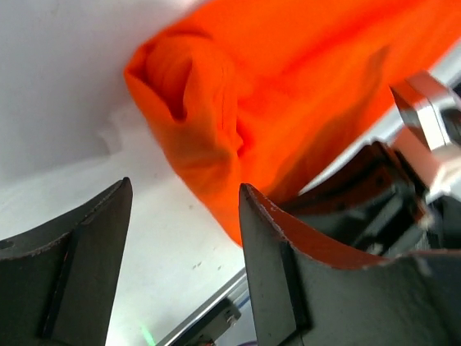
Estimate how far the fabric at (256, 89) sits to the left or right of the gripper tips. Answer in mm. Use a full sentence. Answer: The lateral move that lines the hand up with the fabric at (256, 89) is 40 mm right.
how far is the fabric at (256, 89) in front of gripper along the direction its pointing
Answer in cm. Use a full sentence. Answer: The fabric at (256, 89) lies ahead of the gripper tips, along the gripper axis, by 6.6 cm.
